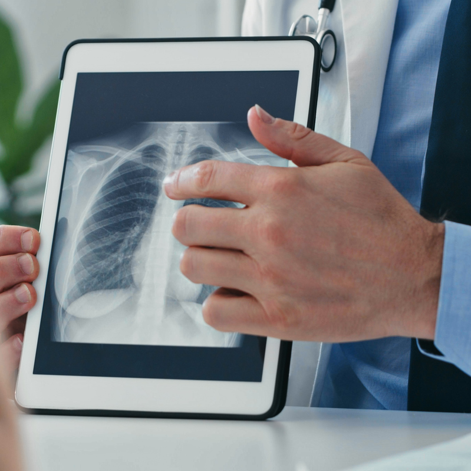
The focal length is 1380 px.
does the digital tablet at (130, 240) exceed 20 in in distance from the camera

yes

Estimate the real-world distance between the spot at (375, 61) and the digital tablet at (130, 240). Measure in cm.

31.3

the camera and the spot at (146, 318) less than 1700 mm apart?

yes

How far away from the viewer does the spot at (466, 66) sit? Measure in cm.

104.8

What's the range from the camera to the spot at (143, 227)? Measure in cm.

91.7

